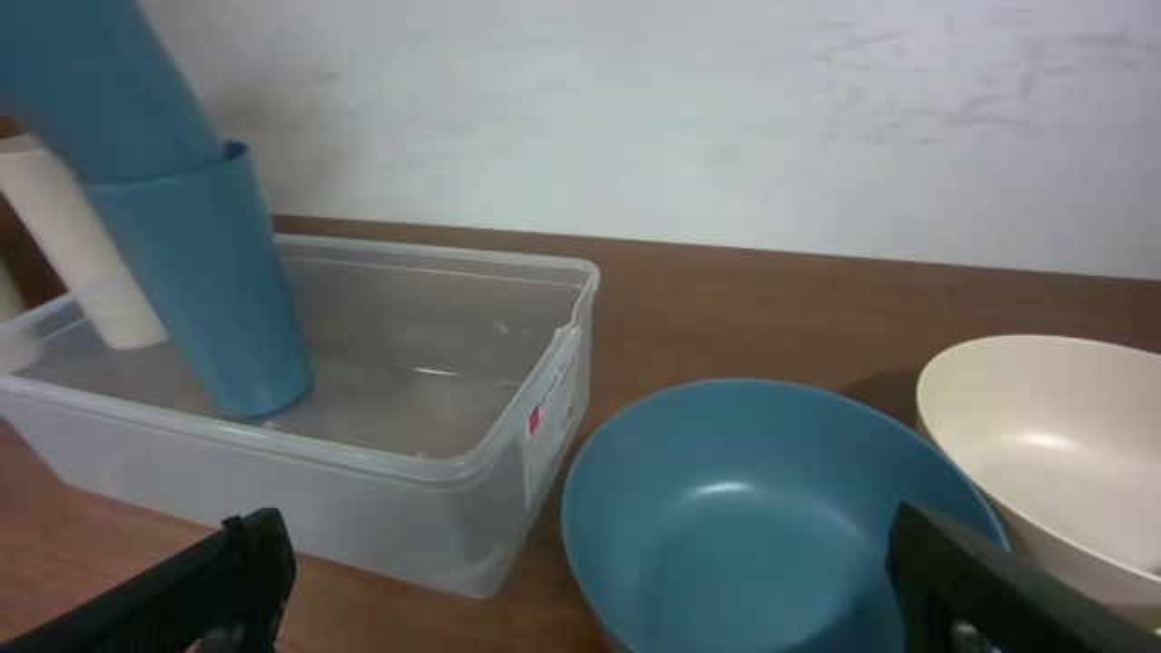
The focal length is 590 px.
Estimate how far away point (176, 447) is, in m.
0.27
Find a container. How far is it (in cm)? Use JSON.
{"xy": [405, 463], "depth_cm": 22.6}
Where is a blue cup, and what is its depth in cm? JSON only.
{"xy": [187, 220], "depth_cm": 32.2}
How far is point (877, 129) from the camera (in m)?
0.52
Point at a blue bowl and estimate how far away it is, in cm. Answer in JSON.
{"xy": [744, 479], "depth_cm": 31.2}
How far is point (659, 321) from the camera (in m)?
0.49
